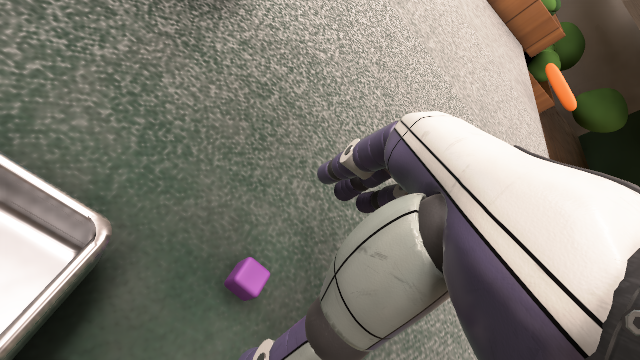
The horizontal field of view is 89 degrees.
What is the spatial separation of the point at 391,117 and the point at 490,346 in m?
0.400

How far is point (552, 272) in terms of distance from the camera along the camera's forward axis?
5.2 centimetres

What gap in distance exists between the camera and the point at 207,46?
0.951ft

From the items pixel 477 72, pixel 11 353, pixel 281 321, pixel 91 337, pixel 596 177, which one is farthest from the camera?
pixel 477 72

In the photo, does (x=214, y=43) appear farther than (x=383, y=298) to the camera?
Yes

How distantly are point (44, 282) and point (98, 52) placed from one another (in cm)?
15.5

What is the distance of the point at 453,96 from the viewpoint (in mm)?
613

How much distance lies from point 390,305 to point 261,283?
0.465ft

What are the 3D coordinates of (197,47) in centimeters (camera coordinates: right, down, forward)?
(-10.6, -11.5, 28.2)

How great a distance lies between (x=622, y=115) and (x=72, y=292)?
86.82 inches

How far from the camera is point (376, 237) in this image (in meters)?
0.084

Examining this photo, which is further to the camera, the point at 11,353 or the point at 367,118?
the point at 367,118

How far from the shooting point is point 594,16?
2023mm

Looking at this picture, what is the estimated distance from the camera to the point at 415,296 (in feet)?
0.264

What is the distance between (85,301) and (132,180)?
0.073 metres

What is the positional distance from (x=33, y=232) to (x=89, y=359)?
68 mm

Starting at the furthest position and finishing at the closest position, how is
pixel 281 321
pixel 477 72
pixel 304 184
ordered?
pixel 477 72
pixel 304 184
pixel 281 321

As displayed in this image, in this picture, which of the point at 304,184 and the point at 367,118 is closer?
the point at 304,184

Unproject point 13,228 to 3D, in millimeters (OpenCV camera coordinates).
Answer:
(-149, 24, 158)

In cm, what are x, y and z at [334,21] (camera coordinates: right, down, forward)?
(2.0, -21.9, 45.1)

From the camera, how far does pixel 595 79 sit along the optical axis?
2.258 meters

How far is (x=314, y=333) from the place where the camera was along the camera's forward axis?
0.319ft

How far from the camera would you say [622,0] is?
1.842 meters
